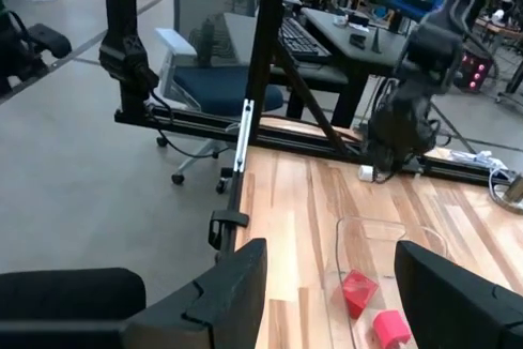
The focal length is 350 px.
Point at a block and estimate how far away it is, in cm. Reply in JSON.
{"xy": [393, 332], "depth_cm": 44.6}
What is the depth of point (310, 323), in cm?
47.0
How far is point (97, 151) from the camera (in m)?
2.093
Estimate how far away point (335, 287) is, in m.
0.530
